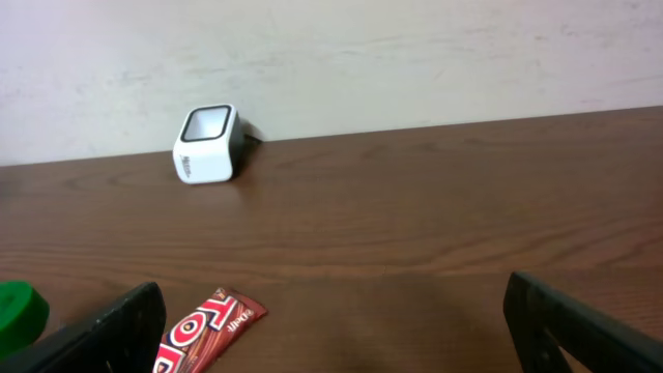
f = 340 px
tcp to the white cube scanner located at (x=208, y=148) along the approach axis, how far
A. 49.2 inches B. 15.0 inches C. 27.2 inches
B
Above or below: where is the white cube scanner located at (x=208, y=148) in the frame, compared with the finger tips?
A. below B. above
B
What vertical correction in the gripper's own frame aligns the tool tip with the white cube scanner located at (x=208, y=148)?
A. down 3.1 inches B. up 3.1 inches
A
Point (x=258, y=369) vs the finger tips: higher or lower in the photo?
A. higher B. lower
B
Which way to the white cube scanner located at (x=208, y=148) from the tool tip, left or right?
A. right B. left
B
